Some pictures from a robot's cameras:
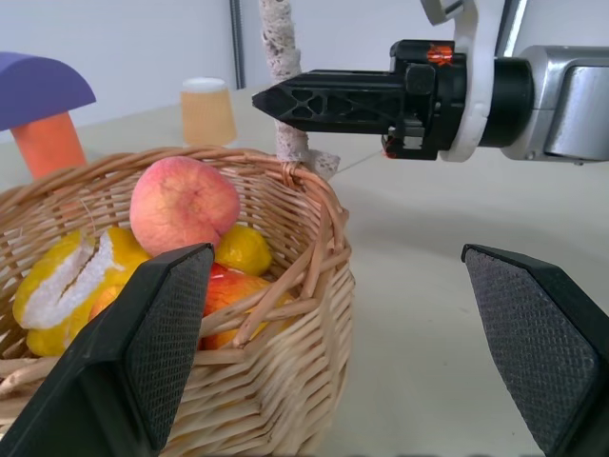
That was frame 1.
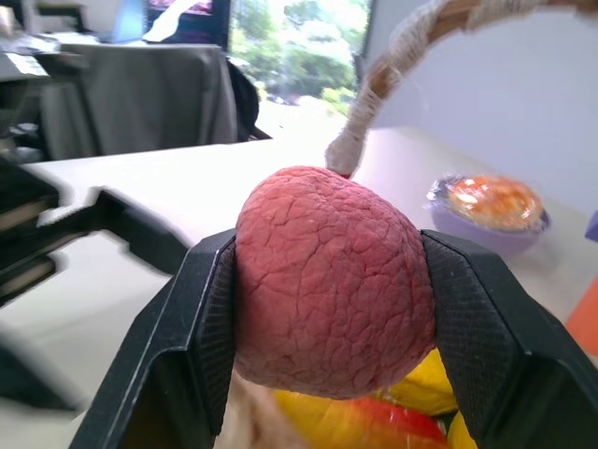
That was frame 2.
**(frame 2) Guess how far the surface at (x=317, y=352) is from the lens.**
0.077 m

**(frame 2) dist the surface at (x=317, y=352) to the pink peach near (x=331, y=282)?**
0.015 m

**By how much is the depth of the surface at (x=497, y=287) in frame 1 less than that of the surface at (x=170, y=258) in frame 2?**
0.086 m

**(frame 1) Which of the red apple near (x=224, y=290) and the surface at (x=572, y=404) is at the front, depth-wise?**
The surface at (x=572, y=404)

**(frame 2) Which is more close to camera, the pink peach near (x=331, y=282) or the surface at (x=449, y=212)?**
The pink peach near (x=331, y=282)

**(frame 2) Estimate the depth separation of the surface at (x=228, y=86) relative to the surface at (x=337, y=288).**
0.856 m

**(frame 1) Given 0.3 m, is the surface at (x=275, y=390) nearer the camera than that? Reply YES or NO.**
YES

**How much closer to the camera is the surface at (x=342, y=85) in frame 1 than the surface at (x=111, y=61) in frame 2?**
0.653 m

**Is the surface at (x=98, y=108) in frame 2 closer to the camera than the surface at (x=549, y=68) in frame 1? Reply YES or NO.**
NO

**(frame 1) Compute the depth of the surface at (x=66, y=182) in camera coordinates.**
0.235 m

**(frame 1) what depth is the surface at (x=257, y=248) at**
0.256 m

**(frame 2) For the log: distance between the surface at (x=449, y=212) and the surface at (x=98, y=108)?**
0.827 m

